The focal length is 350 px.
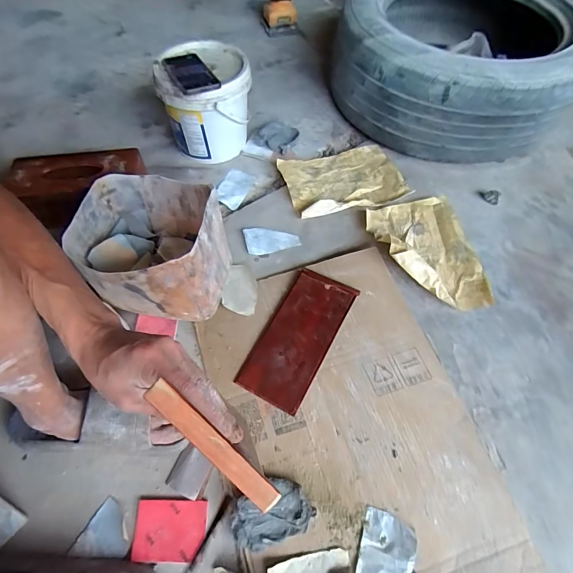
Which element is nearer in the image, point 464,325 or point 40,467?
point 40,467

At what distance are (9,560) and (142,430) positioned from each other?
0.762 feet

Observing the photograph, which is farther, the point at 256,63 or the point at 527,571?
the point at 256,63

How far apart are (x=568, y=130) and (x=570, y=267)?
1.450 feet

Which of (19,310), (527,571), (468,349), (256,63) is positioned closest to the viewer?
(19,310)

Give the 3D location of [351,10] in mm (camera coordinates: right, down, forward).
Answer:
(137, -596, 793)

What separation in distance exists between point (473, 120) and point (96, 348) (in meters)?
0.818

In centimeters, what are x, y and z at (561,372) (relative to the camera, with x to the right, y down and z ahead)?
(47.3, 15.1, 63.1)

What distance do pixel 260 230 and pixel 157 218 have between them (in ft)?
0.696

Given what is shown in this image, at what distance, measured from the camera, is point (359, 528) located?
476mm

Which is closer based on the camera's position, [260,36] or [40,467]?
[40,467]

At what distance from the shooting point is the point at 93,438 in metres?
0.450

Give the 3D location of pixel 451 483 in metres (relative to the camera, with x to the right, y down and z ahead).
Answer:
(0.240, 0.291, 0.514)

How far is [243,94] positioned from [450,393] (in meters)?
0.698

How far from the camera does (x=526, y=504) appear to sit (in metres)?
0.520

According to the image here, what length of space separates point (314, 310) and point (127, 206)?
0.386m

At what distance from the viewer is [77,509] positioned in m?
0.465

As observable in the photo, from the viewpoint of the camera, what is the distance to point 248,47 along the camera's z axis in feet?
3.525

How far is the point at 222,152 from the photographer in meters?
0.827

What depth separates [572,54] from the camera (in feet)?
2.385

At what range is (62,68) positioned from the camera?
1.038 m

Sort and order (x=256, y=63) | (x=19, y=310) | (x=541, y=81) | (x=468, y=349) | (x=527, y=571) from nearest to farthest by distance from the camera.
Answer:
(x=19, y=310) < (x=527, y=571) < (x=468, y=349) < (x=541, y=81) < (x=256, y=63)

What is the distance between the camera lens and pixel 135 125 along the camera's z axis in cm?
91.2
